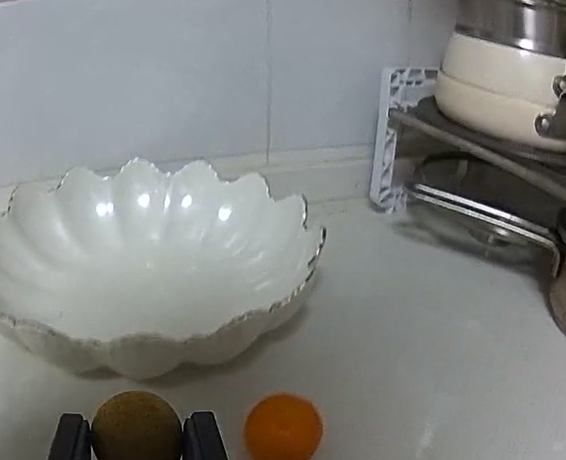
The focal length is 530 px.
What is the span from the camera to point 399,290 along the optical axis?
47.0cm

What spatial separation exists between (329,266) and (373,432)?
205 millimetres

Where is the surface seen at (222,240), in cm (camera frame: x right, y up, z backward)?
(-5.5, -1.0, -48.0)

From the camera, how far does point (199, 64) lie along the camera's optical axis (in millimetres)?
511

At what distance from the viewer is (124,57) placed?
0.475 meters

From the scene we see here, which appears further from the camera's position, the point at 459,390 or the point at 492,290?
the point at 492,290

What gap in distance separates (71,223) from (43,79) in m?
0.144

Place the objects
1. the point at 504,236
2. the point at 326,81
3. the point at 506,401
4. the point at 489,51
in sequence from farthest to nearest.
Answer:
the point at 326,81, the point at 504,236, the point at 489,51, the point at 506,401

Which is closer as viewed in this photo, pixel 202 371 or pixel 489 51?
pixel 202 371

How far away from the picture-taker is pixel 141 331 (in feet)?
1.229

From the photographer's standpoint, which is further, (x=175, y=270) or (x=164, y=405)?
(x=175, y=270)

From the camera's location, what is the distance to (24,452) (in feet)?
0.873

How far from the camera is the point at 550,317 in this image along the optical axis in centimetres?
45.3

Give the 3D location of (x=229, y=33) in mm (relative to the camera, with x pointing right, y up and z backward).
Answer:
(-45, 201, -511)

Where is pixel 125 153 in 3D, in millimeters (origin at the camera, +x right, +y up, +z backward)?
(-158, 80, -518)

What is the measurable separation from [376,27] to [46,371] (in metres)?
0.503

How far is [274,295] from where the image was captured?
39.0cm

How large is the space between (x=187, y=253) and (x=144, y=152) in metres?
0.125

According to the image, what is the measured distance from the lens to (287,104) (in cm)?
57.3

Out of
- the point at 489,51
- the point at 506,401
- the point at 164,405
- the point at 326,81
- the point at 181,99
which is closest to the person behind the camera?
the point at 164,405

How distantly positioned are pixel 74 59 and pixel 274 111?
22.0 centimetres

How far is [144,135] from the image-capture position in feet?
1.700

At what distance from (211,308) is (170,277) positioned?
0.197ft
